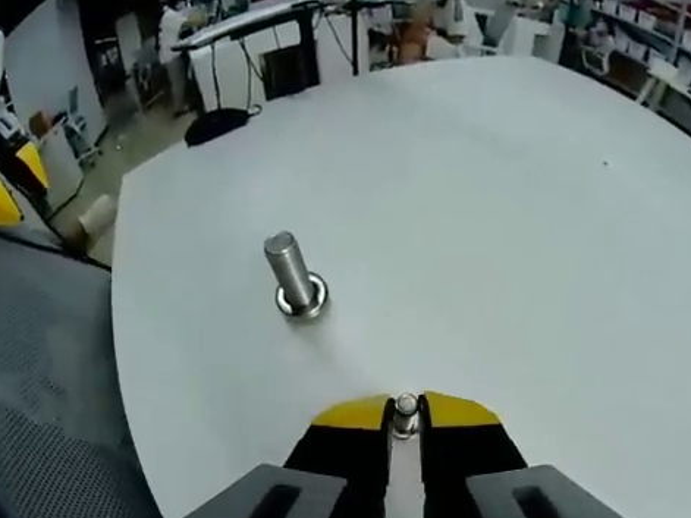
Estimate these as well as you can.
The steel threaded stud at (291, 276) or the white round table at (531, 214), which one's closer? The steel threaded stud.
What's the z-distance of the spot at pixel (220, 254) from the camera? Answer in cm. 26.7 cm.
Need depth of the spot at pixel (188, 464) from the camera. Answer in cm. 15.1 cm.
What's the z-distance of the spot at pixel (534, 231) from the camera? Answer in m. 0.239 m.
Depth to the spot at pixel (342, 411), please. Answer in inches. 3.6 in.
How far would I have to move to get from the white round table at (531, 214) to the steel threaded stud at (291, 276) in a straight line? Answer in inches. 8.8 in.
